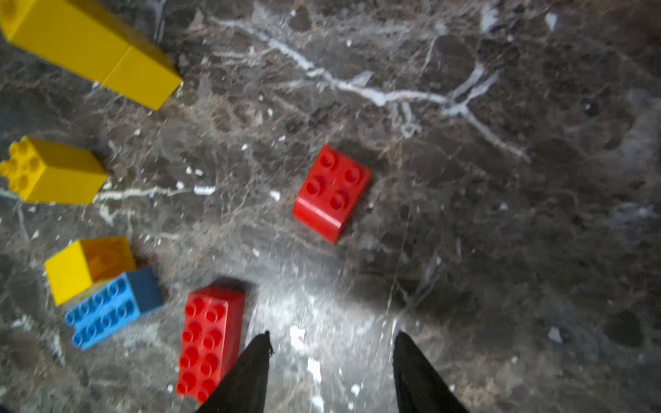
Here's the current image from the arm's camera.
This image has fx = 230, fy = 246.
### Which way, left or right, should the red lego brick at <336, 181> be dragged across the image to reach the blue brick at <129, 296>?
left

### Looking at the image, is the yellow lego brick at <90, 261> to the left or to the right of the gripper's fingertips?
left

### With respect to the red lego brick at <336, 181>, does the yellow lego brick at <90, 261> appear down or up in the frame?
down

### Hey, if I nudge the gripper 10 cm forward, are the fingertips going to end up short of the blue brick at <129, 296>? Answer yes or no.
no

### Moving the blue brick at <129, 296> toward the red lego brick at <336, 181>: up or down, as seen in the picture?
up

